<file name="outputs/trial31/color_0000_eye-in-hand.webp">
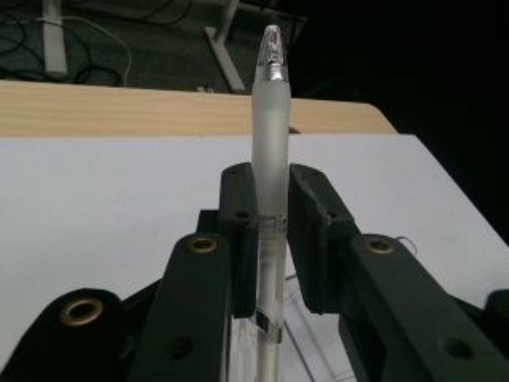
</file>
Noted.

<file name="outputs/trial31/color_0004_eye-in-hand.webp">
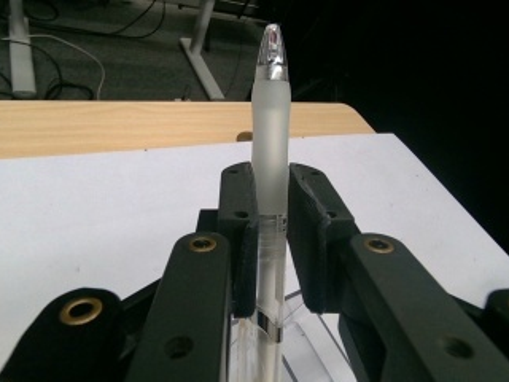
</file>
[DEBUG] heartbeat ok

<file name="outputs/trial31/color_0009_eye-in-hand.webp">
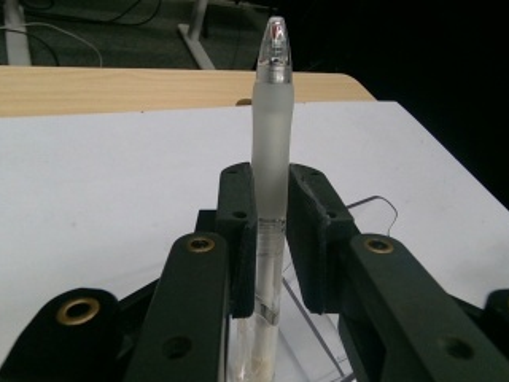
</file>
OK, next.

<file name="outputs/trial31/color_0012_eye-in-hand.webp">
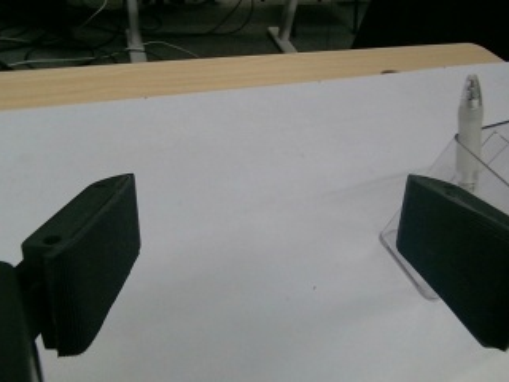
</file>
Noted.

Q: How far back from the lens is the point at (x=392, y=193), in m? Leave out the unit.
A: 0.306
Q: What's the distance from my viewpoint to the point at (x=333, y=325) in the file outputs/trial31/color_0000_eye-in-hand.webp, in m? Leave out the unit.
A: 0.299
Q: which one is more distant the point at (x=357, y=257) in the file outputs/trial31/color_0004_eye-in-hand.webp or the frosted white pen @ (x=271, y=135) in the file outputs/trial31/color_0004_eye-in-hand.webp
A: frosted white pen @ (x=271, y=135) in the file outputs/trial31/color_0004_eye-in-hand.webp
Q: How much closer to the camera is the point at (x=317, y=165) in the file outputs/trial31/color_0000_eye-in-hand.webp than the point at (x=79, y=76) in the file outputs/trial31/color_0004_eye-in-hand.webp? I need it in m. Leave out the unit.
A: 0.937
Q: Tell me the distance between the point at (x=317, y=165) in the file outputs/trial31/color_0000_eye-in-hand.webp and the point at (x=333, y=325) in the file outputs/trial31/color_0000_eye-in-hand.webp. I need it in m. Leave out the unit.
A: 0.194
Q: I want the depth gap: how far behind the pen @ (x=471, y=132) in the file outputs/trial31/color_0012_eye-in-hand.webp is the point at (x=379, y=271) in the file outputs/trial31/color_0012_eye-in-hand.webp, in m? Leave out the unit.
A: 0.062
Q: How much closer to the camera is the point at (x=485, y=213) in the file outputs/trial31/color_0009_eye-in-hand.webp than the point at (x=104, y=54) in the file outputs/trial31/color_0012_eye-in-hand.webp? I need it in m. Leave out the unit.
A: 1.133
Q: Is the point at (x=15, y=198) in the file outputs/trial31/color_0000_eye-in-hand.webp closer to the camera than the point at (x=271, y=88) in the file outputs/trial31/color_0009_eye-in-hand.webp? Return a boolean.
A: false
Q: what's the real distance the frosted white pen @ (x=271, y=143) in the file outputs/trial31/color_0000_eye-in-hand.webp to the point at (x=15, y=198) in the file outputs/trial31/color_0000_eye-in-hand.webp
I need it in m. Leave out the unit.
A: 0.242
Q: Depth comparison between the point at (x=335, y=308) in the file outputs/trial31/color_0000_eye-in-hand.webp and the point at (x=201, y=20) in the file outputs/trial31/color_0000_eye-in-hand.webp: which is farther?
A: point at (x=201, y=20) in the file outputs/trial31/color_0000_eye-in-hand.webp
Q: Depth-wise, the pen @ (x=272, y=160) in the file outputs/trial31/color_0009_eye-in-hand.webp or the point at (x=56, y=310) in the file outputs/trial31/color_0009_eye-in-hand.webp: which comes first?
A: point at (x=56, y=310) in the file outputs/trial31/color_0009_eye-in-hand.webp
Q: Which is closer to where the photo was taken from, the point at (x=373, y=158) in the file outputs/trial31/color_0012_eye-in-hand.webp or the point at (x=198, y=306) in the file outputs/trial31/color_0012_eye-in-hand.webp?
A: point at (x=198, y=306) in the file outputs/trial31/color_0012_eye-in-hand.webp
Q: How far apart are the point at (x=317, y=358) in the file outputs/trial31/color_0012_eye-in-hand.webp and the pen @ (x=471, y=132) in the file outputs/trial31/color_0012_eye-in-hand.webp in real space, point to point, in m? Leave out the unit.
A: 0.154
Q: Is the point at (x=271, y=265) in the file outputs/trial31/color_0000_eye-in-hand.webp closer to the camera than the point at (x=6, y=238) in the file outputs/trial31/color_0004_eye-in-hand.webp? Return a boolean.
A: true
